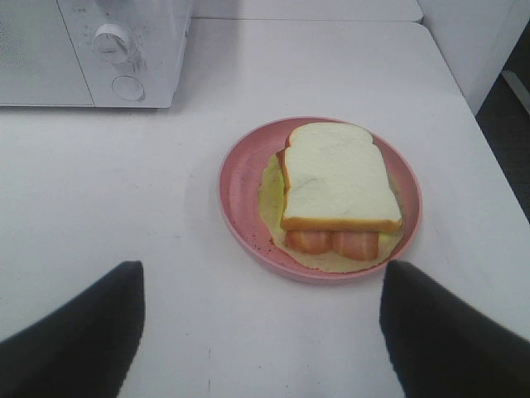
Q: Counting objects from the left edge of the photo, would the round button near (127,87) be counted before the sandwich?
A: yes
Q: Were the sandwich swapped with the round button near (127,87), would the sandwich move toward the left side of the frame?
A: yes
Q: Pulling the white dial toward the side edge of the photo it's farthest from: left or right?
A: right
Q: Where should a robot be, left or right of the white dial, to pull it away from the side edge of the picture it's nearest?
A: right
